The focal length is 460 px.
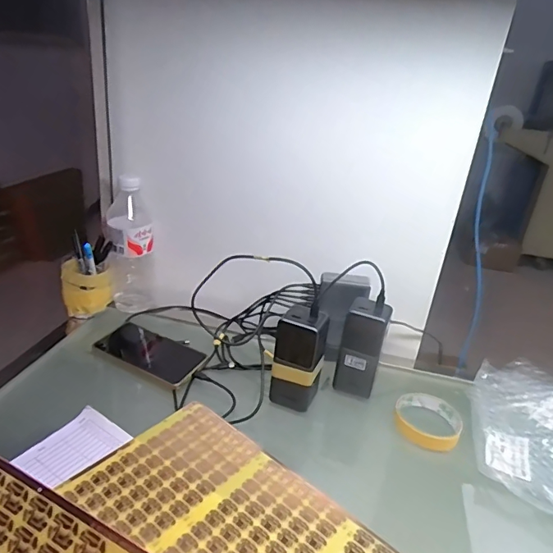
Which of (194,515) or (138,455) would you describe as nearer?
(194,515)

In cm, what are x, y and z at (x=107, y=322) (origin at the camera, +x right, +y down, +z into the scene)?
(-26.3, 7.1, 71.1)

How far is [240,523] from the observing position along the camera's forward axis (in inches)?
16.96

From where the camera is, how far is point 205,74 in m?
0.876

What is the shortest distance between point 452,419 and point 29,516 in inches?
19.42

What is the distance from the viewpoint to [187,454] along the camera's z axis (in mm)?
496

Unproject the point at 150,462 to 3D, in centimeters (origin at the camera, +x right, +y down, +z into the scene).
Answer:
(-13.2, 19.5, 47.8)

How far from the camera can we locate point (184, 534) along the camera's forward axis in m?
0.415

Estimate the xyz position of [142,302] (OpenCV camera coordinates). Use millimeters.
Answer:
(-219, 42, 745)

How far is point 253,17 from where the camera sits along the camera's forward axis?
894 millimetres

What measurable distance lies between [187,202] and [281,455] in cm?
60.4

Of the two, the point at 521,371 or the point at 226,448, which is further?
the point at 521,371

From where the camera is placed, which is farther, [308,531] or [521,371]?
[521,371]

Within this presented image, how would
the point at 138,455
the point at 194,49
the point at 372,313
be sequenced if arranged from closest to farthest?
1. the point at 138,455
2. the point at 372,313
3. the point at 194,49

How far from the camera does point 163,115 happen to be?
825 mm

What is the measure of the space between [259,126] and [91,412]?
757mm

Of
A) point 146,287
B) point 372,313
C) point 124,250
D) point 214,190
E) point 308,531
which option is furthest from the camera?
point 214,190

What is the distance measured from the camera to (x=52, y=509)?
0.852 ft

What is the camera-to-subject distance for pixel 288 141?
3.721 ft

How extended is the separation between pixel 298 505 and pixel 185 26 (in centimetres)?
76.1

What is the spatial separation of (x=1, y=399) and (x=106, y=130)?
0.394 m

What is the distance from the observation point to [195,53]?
836 millimetres

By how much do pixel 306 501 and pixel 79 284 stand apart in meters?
0.450
